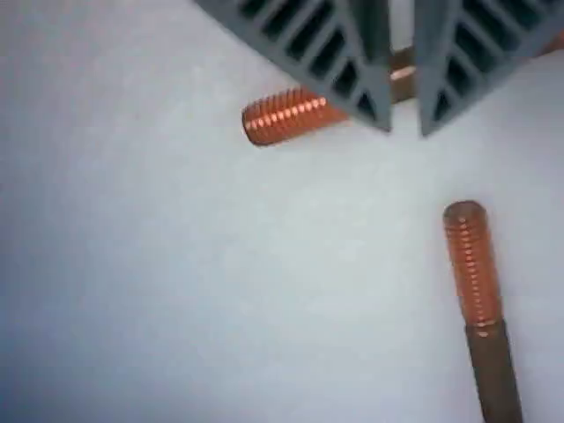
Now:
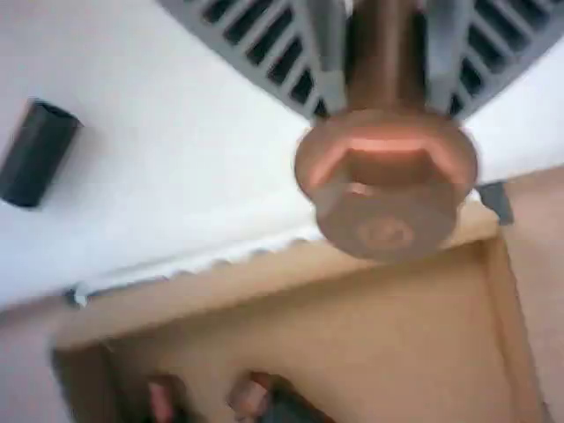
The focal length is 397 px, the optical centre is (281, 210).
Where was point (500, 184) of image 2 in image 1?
out of view
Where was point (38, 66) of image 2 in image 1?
out of view
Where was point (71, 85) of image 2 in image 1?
out of view
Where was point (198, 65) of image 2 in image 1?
out of view
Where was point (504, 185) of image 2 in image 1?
out of view
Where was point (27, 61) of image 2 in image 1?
out of view
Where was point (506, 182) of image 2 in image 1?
out of view
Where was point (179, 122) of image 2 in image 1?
out of view
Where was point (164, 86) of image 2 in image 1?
out of view
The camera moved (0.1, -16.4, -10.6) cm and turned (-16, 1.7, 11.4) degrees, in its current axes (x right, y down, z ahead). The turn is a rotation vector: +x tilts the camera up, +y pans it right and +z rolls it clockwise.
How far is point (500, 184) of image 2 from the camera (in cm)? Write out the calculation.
Match in image 1: out of view, so can't triangulate
Depth by eye: about 31.6 cm
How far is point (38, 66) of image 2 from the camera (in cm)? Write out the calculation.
Match in image 1: out of view, so can't triangulate
Depth by eye: about 38.4 cm
